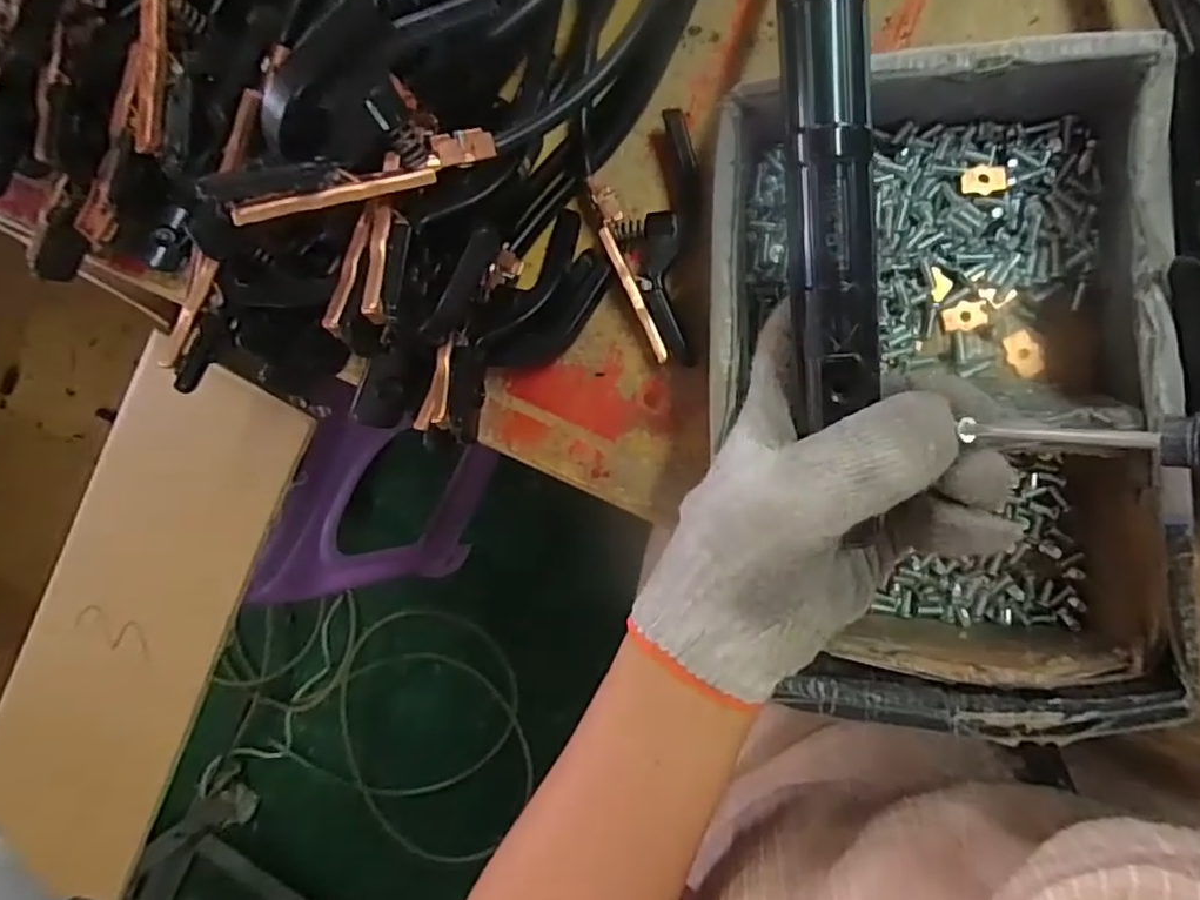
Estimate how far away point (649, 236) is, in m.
0.324
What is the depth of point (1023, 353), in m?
0.311
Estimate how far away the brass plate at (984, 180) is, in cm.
30.9
